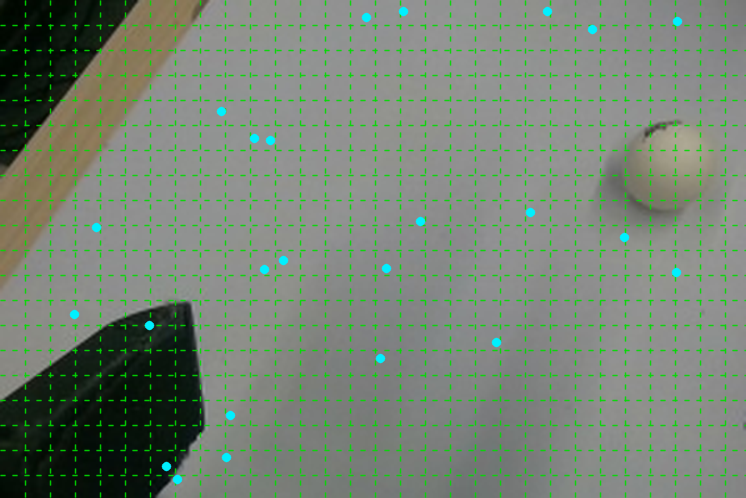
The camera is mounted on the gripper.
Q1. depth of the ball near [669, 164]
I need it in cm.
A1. 24.1 cm.

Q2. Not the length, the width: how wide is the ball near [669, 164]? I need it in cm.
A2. 3.7 cm.

